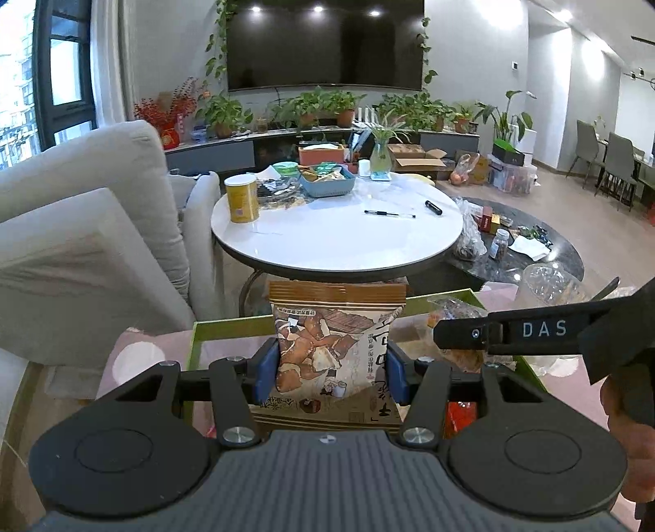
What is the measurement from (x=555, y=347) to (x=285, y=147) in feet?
7.647

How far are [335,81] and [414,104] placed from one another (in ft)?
2.307

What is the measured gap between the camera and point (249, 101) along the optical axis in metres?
2.050

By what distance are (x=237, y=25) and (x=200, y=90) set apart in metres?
0.589

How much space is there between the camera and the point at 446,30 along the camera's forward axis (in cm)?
196.5

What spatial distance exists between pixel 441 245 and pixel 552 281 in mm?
467

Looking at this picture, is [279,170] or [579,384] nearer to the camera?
[579,384]

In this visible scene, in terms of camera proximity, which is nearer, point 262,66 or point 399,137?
point 262,66

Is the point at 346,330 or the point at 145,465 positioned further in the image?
the point at 346,330

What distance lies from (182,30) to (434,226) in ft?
7.571

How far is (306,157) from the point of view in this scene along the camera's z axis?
43.76 inches

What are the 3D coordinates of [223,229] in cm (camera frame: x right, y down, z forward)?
(-28.3, -12.0, 79.2)

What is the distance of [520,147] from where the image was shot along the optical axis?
7.825ft

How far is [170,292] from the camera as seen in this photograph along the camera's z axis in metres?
0.508

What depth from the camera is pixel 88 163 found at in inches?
11.96

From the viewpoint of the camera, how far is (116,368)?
0.284 metres

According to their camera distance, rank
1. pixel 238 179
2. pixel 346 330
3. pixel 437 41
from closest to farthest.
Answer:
1. pixel 346 330
2. pixel 238 179
3. pixel 437 41

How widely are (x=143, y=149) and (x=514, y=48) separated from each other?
12.042 ft

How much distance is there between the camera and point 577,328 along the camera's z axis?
0.082m

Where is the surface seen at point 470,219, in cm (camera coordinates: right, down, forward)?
(44.3, -16.9, 87.8)

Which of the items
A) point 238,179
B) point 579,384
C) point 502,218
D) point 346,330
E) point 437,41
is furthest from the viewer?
point 437,41

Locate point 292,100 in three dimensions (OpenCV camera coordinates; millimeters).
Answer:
(-273, -1318, 2061)

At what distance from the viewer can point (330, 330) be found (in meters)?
0.139
